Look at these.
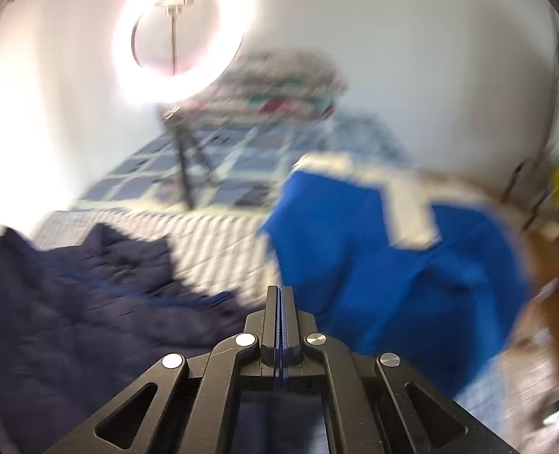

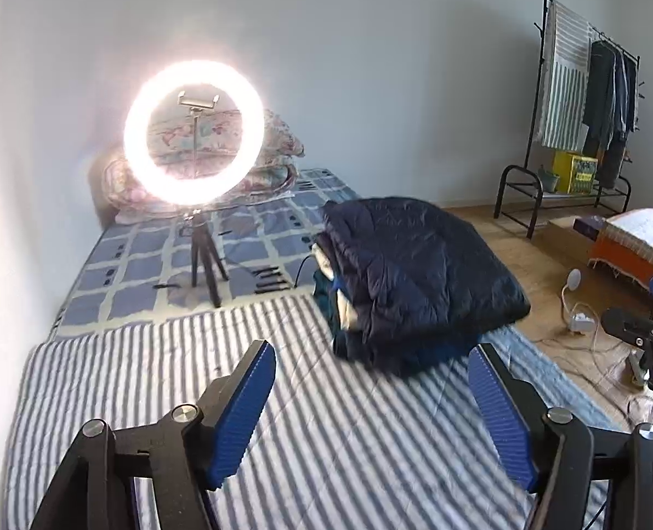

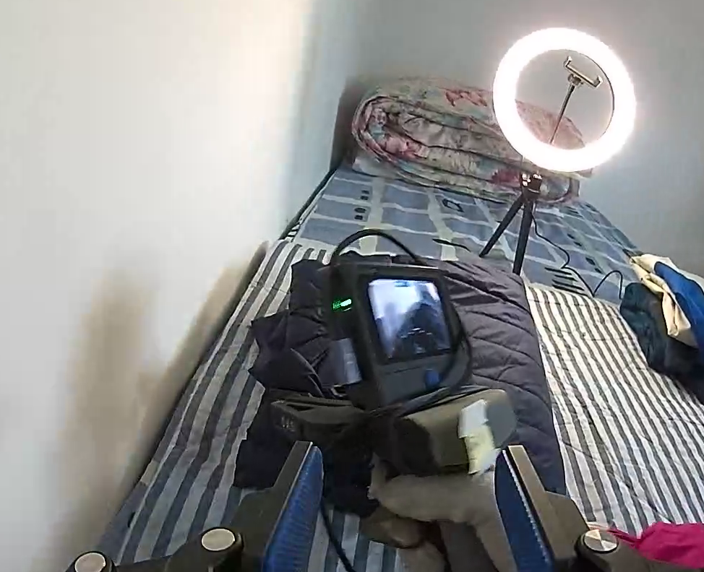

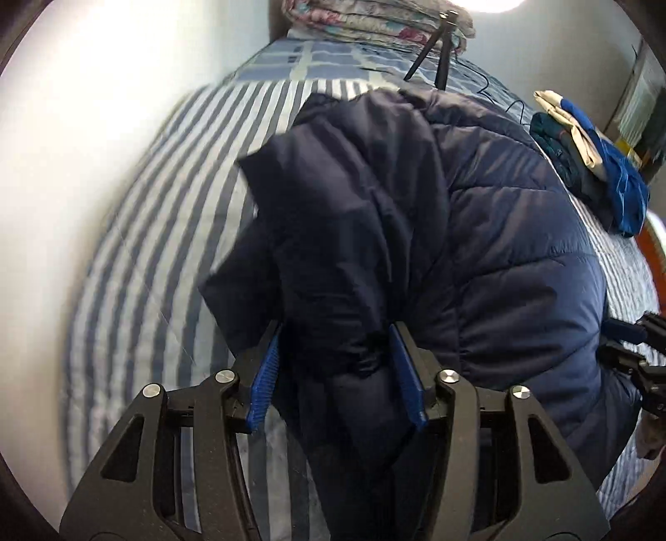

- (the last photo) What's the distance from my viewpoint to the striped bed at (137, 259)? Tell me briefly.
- Estimated at 15.1 cm.
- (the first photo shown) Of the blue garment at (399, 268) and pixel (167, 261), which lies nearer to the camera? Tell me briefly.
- The blue garment at (399, 268) is the nearer one.
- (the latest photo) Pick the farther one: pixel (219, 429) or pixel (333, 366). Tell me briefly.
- Pixel (333, 366) is further.
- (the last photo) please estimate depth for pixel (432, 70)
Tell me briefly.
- Around 55.8 cm.
